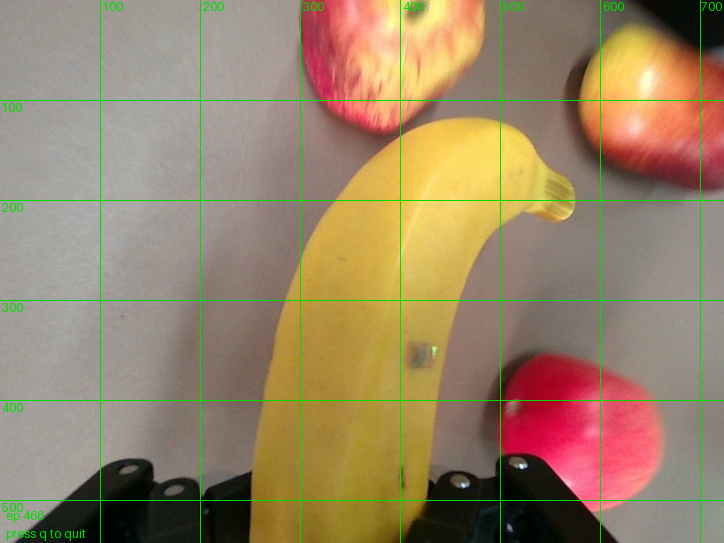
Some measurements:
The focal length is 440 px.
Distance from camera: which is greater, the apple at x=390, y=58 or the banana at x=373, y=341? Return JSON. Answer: {"result": "apple"}
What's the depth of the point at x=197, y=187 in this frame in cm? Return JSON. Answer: {"result_cm": 19}
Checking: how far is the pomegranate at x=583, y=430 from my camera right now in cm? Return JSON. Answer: {"result_cm": 20}
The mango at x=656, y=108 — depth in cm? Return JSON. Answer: {"result_cm": 22}
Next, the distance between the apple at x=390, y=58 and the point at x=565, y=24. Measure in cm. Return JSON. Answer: {"result_cm": 16}
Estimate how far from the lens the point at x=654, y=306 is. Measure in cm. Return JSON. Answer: {"result_cm": 29}
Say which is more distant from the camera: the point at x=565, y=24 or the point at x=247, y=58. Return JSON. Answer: {"result": "point at x=565, y=24"}
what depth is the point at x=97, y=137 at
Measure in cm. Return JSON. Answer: {"result_cm": 18}
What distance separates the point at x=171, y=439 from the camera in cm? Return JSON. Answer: {"result_cm": 20}
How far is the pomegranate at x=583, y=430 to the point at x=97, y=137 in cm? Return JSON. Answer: {"result_cm": 25}
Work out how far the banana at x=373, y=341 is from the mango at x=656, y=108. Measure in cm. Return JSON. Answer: {"result_cm": 22}
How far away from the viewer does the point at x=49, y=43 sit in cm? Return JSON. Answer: {"result_cm": 17}
